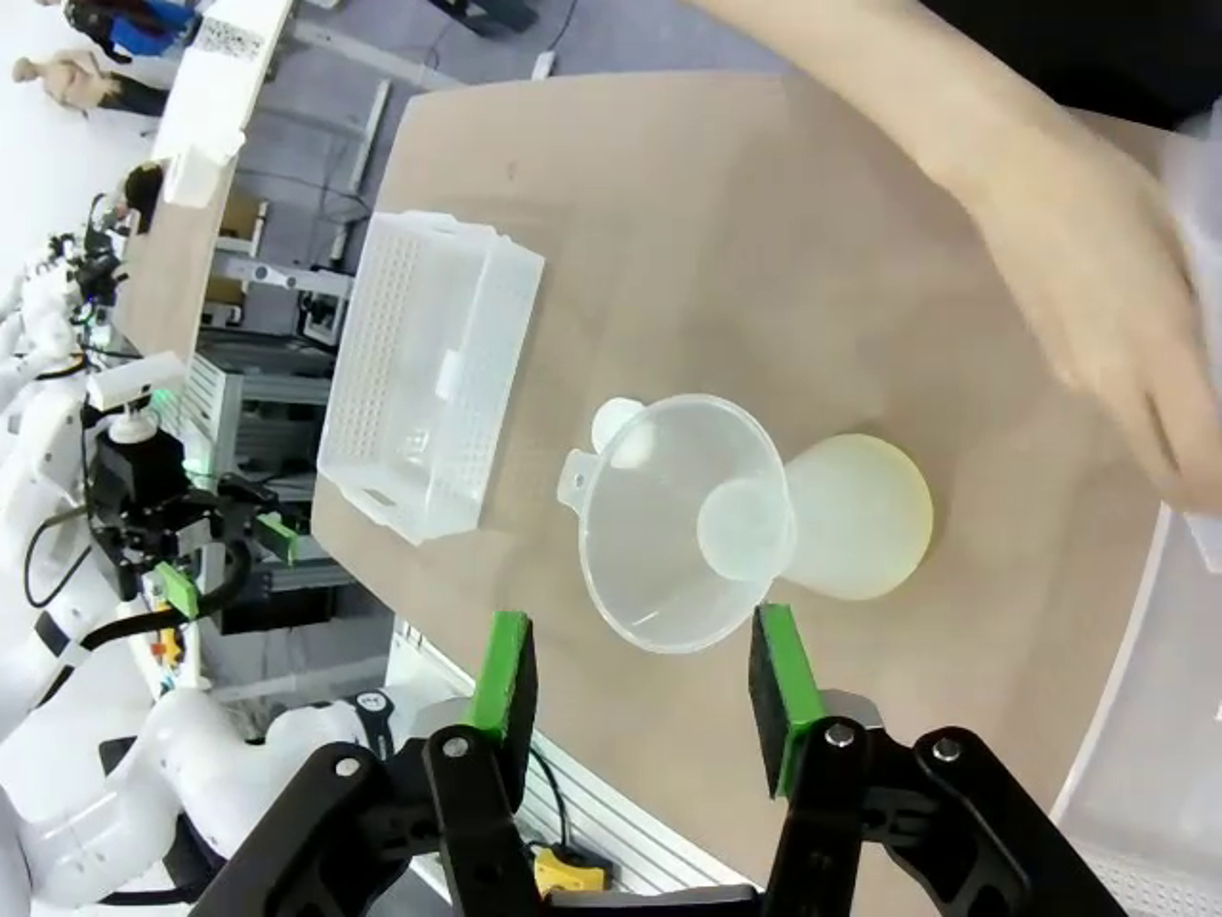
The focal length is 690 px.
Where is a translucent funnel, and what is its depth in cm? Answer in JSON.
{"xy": [684, 533], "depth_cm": 31.2}
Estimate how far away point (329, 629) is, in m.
2.526
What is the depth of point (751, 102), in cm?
48.3
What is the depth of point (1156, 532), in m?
0.313
